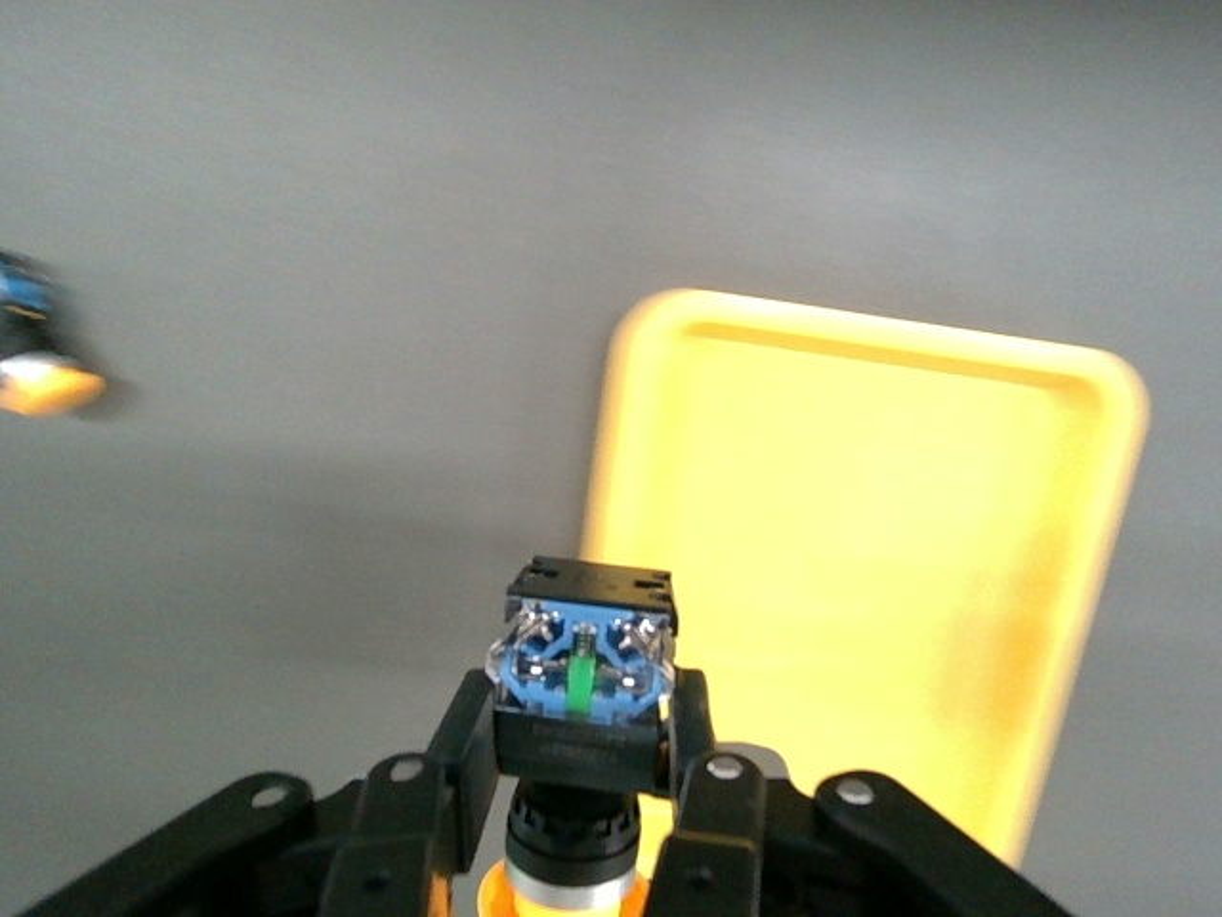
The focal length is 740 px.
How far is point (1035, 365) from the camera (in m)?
0.37
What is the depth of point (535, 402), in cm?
39.7
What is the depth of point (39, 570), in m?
0.41
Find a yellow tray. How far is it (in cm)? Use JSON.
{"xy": [881, 501], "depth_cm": 41.0}
